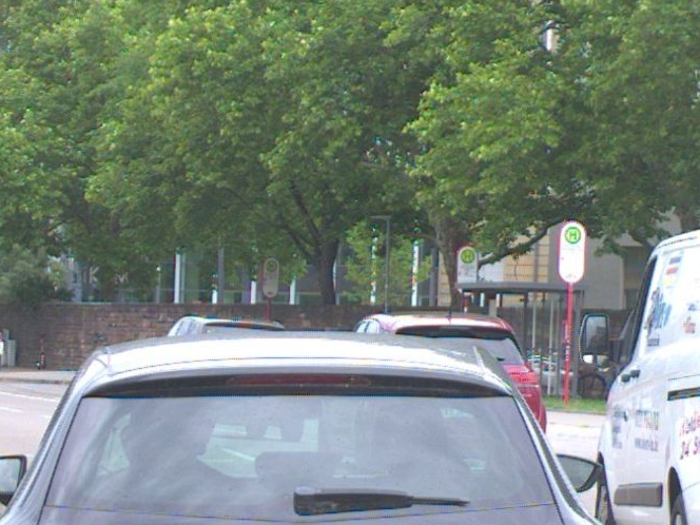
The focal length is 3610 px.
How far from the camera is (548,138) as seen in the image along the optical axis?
78.7 m

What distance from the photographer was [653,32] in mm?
75389

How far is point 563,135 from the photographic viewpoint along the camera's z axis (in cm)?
7883

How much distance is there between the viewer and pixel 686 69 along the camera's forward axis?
7544cm

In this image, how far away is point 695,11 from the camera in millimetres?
74867
